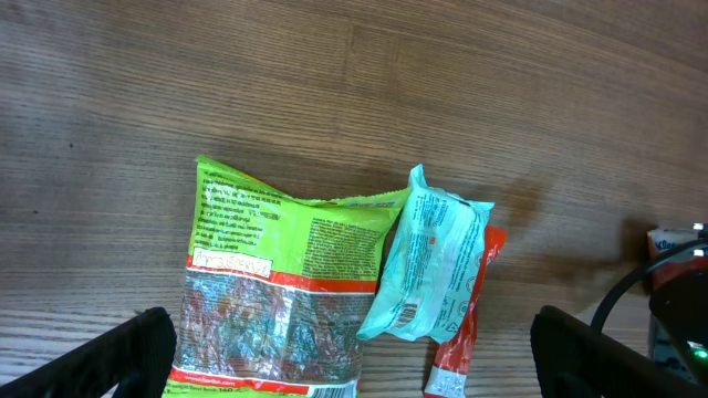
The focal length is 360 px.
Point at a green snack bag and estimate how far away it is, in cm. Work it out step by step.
Pixel: (283, 259)
Edges: (186, 277), (371, 303)
Apparent size = √((371 - 186)² + (303 - 277)²) = 187 px
True size ≈ 12.3 cm
Distance from the camera = focal length × true size / apparent size = 360 × 12.3 / 187 = 23.7 cm
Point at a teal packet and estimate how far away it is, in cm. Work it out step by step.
Pixel: (418, 309)
Edges: (406, 338), (454, 194)
Apparent size = √((454 - 406)² + (338 - 194)²) = 152 px
True size ≈ 11.0 cm
Distance from the camera = focal length × true size / apparent size = 360 × 11.0 / 152 = 26.1 cm
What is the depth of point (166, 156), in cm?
23.5
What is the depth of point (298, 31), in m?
0.25
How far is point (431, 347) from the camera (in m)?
0.29
